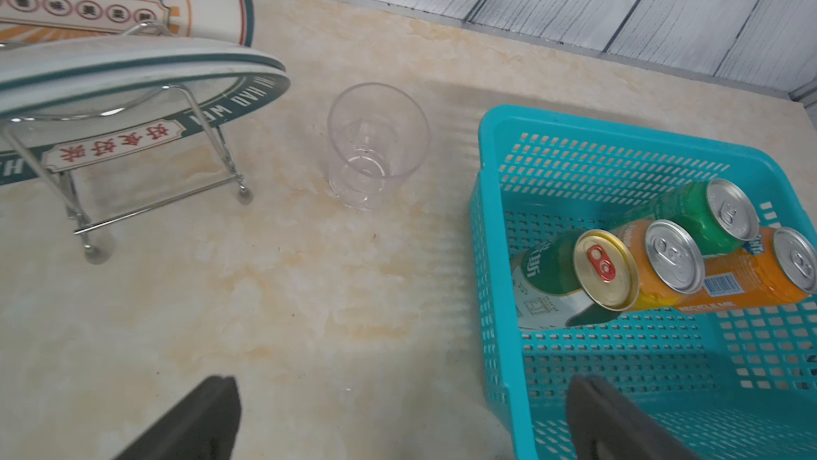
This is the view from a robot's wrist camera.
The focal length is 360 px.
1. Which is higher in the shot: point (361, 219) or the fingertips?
point (361, 219)
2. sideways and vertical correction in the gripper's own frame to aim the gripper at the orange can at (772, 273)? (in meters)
0.317 to the right, 0.110 down
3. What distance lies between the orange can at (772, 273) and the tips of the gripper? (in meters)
0.375
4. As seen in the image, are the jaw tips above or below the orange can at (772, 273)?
below
